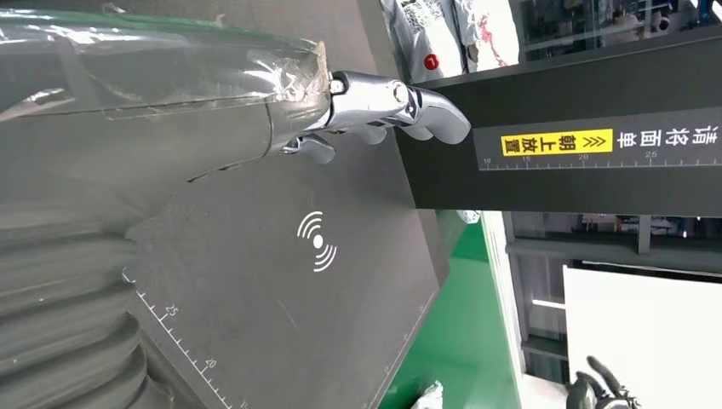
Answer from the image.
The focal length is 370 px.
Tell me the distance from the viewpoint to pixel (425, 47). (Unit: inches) 16.8 inches.
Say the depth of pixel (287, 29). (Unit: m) 0.277 metres.
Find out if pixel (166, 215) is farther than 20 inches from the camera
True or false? False.
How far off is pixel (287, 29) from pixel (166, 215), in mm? 166 millimetres.
